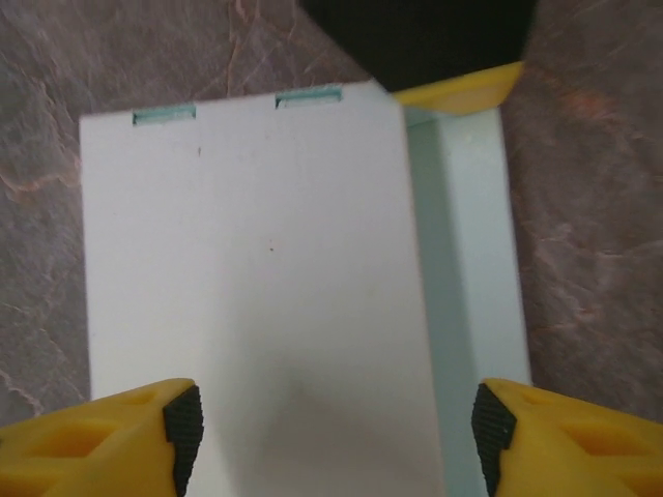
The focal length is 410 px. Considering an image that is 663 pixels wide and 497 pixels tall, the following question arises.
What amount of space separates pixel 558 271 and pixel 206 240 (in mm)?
133

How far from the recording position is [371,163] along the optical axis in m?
0.122

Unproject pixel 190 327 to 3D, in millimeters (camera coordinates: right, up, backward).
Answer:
(-43, -24, -118)

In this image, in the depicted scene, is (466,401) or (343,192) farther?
(466,401)

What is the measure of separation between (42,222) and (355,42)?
148mm

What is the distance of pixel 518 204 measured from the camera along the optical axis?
161 mm

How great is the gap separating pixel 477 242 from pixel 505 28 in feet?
0.274

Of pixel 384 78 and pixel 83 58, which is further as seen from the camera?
pixel 83 58

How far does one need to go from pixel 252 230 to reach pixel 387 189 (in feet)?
0.138

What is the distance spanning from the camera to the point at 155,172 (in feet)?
0.398

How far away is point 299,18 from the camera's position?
17.0 cm

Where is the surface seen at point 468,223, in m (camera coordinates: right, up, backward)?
(0.052, 0.009, -0.159)

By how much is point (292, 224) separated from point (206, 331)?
0.131 ft

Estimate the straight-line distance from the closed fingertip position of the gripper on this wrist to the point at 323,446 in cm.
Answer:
3.4

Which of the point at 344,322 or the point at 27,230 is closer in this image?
the point at 344,322

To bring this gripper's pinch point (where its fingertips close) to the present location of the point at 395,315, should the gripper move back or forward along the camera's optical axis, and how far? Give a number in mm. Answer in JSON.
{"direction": "forward", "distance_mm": 25}

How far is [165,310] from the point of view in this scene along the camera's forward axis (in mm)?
120

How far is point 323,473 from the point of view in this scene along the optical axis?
0.117 m

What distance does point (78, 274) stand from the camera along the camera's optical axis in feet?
0.541

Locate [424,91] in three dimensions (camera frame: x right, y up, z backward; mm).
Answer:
(25, 43, -114)

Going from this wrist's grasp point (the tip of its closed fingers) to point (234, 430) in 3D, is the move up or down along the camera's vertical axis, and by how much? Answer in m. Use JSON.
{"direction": "down", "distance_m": 0.019}

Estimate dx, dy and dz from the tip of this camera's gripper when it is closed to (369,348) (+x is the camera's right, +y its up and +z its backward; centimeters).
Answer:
(0.9, 0.5, -2.4)

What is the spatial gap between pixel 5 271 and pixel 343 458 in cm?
15.6

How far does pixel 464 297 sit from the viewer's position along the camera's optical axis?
0.159 meters

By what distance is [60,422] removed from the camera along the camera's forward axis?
0.227 ft
